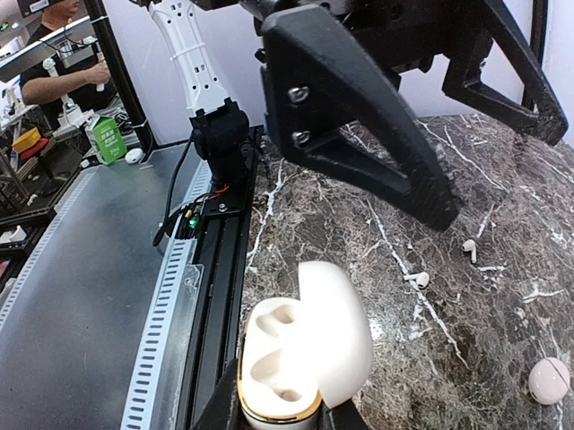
How far into the scene is the dark brown marble table seen at (x=377, y=269), counting from the camera? Reply in plain English.
The photo places the dark brown marble table seen at (x=377, y=269) at a depth of 36.0 centimeters.
What depth would a depth sensor at the camera report for the small white plastic charging case seen at (x=300, y=345)? Reply in plain English.
The small white plastic charging case seen at (x=300, y=345) has a depth from the camera of 7.5 centimeters.
What is the depth value of the spot at pixel (x=513, y=150)? Reply in plain English.
The spot at pixel (x=513, y=150) is at a depth of 47.9 centimeters.
how far is it the black rail seen at (x=221, y=269) to the small white plastic charging case seen at (x=300, y=345)
Reply in plain English.
The estimated distance from the small white plastic charging case seen at (x=300, y=345) to the black rail seen at (x=221, y=269) is 34.2 centimeters.
In this picture, how far from the camera is the spot at pixel (x=335, y=92)? Reply in plain English.
The camera is separated from the spot at pixel (x=335, y=92) by 8.1 centimeters.
